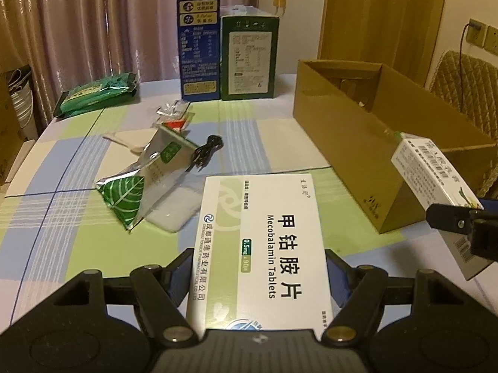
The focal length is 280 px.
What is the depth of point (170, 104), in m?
0.61
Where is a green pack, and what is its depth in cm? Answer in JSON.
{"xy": [98, 95], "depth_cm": 56.8}
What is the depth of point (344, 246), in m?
0.34
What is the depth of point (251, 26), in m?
0.53
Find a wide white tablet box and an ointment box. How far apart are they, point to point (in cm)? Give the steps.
Wide white tablet box: pixel (262, 243), depth ≈ 14.4 cm
Ointment box: pixel (434, 187), depth ≈ 18.3 cm
Gap in the image plane ≈ 13.5 cm
Depth gap = 18.3 − 14.4 = 3.9 cm
Total distance = √(gap in the image plane² + depth gap²) = √(13.5² + 3.9²) = 14.1 cm
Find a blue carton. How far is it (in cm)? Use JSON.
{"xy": [199, 41], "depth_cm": 53.1}
